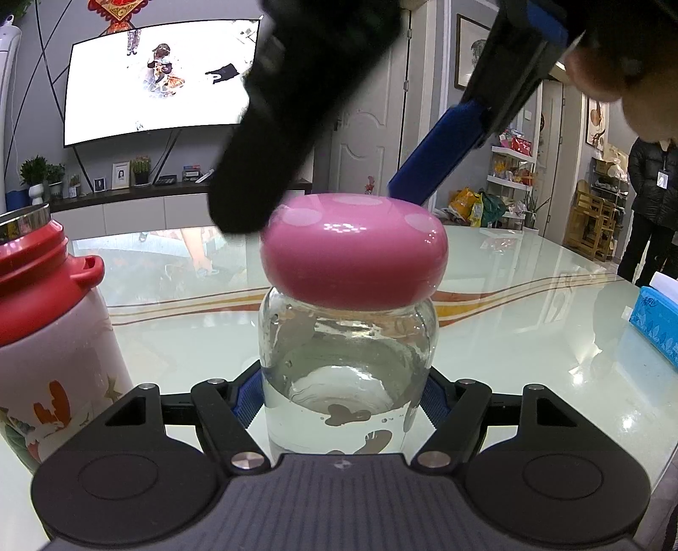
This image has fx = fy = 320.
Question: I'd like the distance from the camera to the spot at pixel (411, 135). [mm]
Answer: In camera coordinates, the spot at pixel (411, 135) has a depth of 2044 mm.

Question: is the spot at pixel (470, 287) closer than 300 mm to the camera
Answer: no

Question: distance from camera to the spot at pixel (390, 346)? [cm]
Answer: From the lens, the spot at pixel (390, 346) is about 8.9 cm away.

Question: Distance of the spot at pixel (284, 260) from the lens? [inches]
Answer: The spot at pixel (284, 260) has a depth from the camera of 3.0 in.

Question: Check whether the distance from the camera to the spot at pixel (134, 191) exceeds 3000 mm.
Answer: no

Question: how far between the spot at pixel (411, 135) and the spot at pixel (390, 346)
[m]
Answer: Between the spot at pixel (411, 135) and the spot at pixel (390, 346), the distance is 2.292 m.

